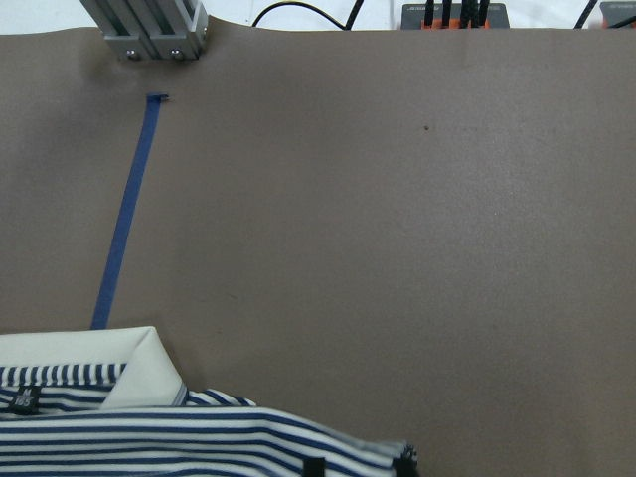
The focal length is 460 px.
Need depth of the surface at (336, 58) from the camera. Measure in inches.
I'd say 12.4 inches.
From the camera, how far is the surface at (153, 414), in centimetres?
Roughly 21.3 centimetres.
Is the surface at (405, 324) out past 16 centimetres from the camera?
Yes
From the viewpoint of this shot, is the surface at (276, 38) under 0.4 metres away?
Yes
